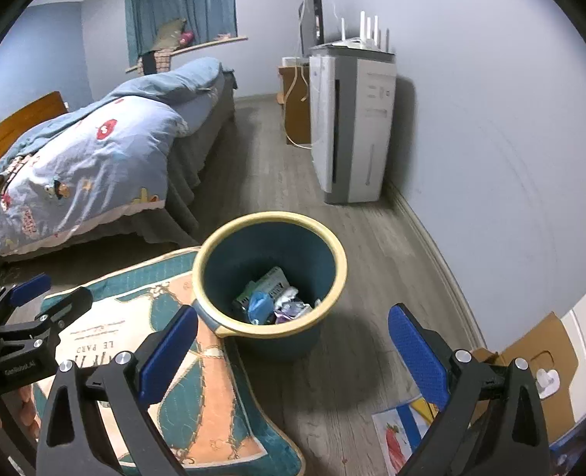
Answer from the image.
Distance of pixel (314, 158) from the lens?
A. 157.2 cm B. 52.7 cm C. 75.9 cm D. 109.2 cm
D.
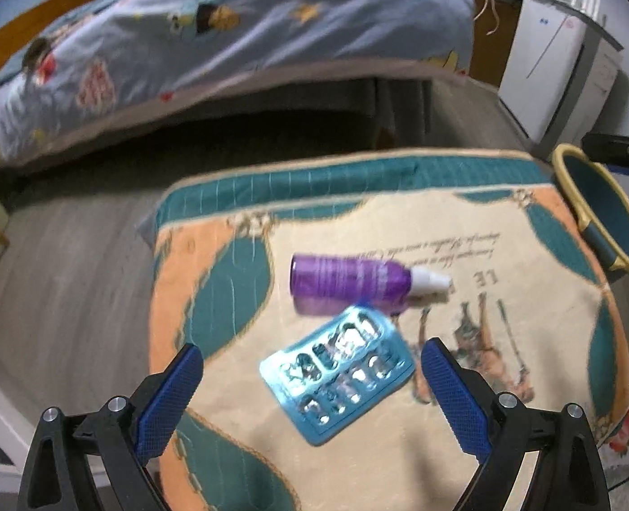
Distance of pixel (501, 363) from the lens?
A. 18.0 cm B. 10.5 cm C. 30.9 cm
A.
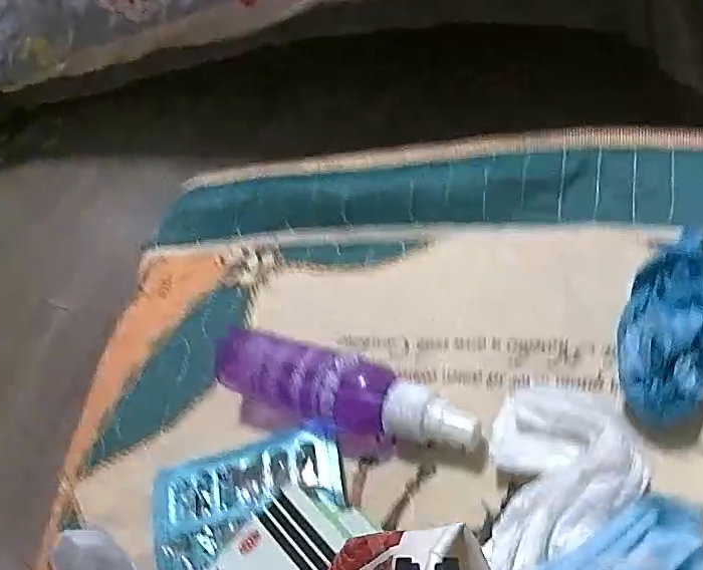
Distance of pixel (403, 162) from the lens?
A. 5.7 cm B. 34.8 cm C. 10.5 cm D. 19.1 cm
B.
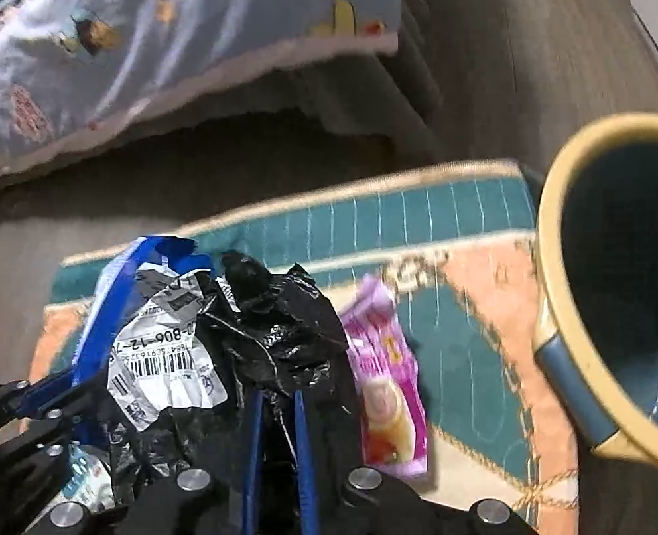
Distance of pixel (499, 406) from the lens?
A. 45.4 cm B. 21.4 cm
B.
